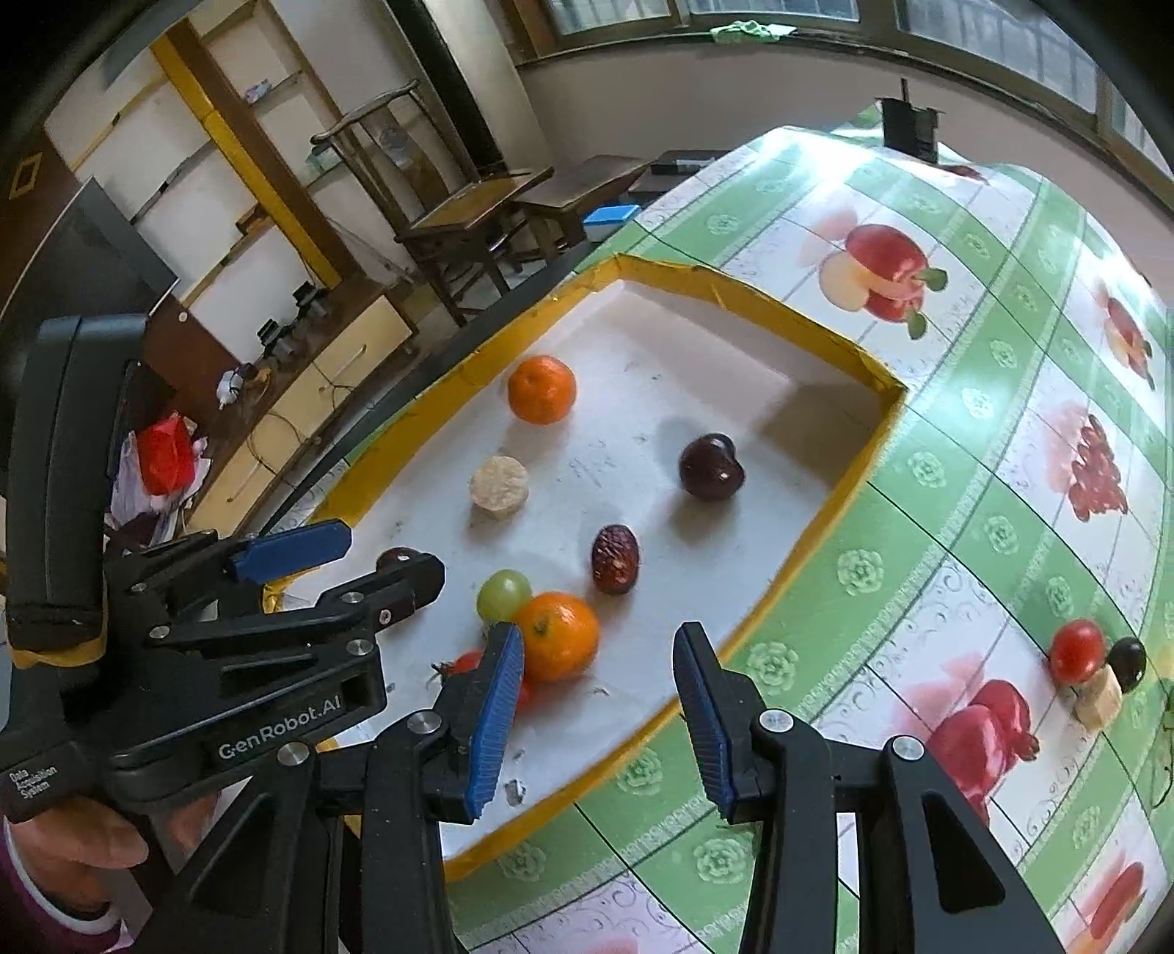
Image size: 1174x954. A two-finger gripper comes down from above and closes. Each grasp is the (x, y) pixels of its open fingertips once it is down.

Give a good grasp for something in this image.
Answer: [[468, 528], [543, 459]]

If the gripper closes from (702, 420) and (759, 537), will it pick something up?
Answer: Yes

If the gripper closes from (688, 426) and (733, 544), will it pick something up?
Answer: Yes

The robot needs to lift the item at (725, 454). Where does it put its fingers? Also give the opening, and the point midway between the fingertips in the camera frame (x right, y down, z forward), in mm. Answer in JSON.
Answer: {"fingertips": [[658, 483], [767, 478]], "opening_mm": 50, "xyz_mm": [56, -18, 200]}

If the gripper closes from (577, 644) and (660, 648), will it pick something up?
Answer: No

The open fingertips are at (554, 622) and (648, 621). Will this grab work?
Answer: No

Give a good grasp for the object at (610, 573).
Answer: [[572, 568], [665, 562]]

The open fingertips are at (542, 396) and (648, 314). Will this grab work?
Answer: No

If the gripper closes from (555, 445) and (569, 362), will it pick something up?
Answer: Yes

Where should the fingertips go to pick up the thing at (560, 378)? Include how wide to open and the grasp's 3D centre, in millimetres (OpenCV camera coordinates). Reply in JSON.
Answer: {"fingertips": [[503, 429], [594, 376]], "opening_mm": 57, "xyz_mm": [-22, -63, 237]}

